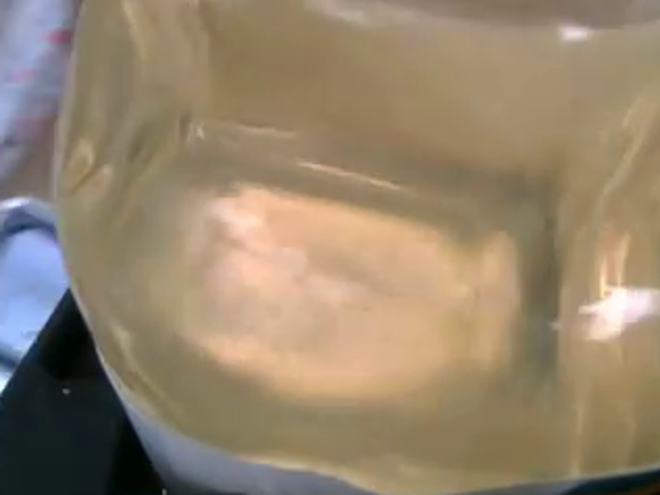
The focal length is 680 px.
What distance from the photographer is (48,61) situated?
0.50 m

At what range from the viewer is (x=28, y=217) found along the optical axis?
41.4cm

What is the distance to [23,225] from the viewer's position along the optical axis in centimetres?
41.0

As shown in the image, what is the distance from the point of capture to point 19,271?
392mm

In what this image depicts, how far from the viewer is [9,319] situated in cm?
37.8

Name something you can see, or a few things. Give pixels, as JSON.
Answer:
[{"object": "tea bottle", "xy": [448, 206]}]

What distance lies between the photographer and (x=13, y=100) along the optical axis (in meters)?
0.47

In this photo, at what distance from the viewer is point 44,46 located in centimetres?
49.6

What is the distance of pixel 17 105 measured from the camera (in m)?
0.48
